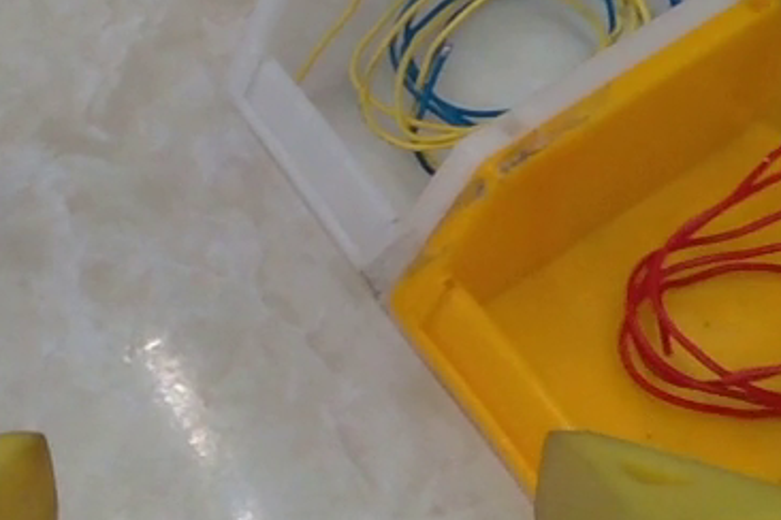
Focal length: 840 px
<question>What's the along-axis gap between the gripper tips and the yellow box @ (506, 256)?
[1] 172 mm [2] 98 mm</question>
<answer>[1]</answer>
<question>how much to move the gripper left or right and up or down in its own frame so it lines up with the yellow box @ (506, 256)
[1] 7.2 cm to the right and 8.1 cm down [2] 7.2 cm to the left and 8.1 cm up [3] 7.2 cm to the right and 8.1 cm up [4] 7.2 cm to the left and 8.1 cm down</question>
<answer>[1]</answer>
